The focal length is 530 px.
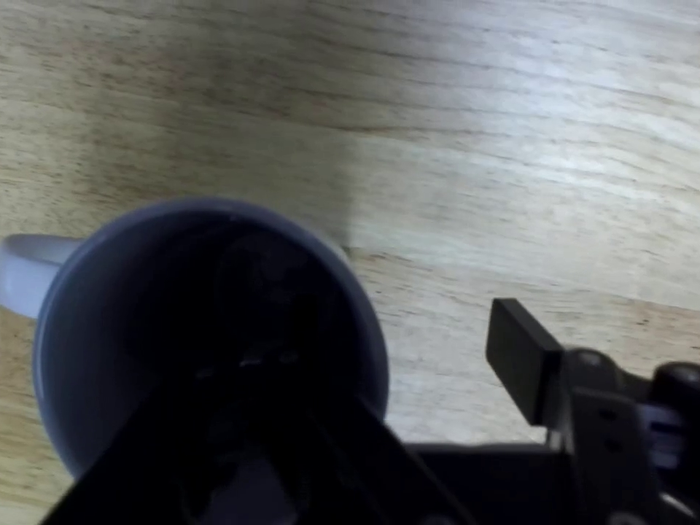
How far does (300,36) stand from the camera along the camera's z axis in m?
0.23

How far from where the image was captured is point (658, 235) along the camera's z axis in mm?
246

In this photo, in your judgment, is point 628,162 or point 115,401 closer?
point 115,401

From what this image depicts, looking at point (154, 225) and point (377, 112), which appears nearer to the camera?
point (154, 225)

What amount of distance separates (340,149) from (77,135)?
0.12 metres

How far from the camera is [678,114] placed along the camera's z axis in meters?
0.24

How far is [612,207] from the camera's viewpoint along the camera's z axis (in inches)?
9.62

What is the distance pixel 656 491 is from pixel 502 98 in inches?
7.53

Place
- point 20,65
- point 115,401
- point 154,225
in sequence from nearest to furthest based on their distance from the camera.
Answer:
point 154,225, point 115,401, point 20,65

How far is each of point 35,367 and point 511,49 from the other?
216mm

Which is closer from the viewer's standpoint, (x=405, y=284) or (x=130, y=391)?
(x=130, y=391)

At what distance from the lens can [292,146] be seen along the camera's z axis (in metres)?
0.24

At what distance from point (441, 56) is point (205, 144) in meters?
0.11

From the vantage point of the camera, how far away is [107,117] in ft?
0.78

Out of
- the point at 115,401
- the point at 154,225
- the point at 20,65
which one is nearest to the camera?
the point at 154,225

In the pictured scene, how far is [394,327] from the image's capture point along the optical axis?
9.90 inches

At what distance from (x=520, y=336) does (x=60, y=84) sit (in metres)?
0.22

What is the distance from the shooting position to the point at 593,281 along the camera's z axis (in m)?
0.25

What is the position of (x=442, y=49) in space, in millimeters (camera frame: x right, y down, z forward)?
(39, -92, 235)

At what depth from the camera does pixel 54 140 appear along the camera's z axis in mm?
239

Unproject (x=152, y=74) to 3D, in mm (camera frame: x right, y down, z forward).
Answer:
(-89, -85, 236)

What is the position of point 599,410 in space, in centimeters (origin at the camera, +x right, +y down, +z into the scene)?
(4.5, 2.7, 10.1)
